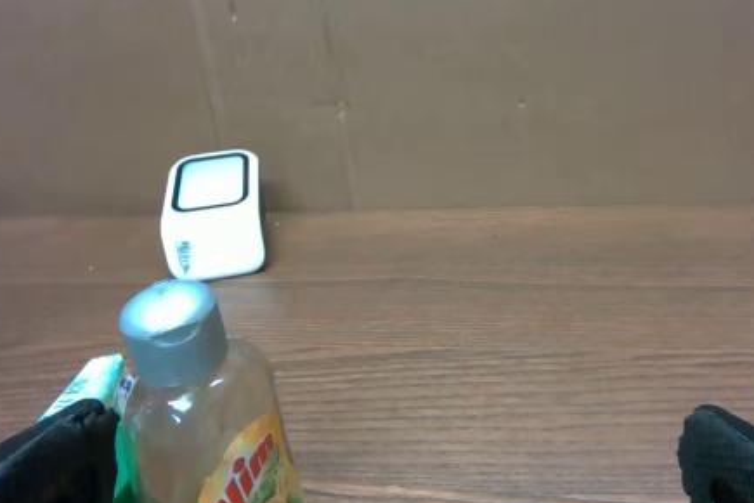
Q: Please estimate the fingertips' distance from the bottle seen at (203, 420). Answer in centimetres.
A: 12.1 cm
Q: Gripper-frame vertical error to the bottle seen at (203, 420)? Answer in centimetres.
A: down by 6.7 cm
